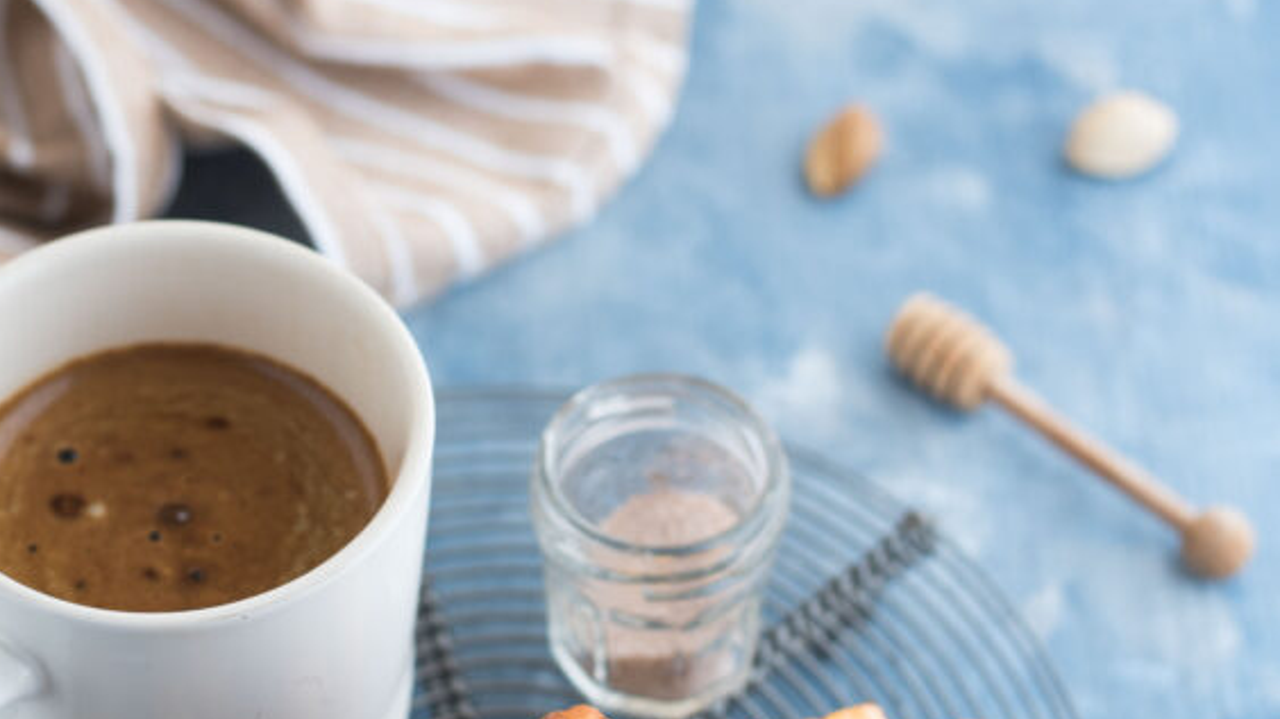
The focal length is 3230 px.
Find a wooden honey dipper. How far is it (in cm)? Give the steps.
Location: (990, 377)
Edge pixels: (897, 316), (1247, 561)
Apparent size = √((1247 − 897)² + (561 − 316)²) = 427 px
Actual size ≈ 8.7 cm
Distance = focal length × actual size / apparent size = 3230 × 8.7 / 427 = 65.8 cm
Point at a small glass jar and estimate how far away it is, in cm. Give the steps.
Location: (659, 540)
Edge pixels: (654, 717), (663, 375)
Apparent size = √((663 − 654)² + (717 − 375)²) = 342 px
Actual size ≈ 6.4 cm
Distance = focal length × actual size / apparent size = 3230 × 6.4 / 342 = 60.4 cm
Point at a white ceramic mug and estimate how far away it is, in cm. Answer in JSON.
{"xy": [169, 686], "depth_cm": 51.4}
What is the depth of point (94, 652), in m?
0.51
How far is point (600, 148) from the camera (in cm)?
70.8
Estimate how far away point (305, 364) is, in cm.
56.6
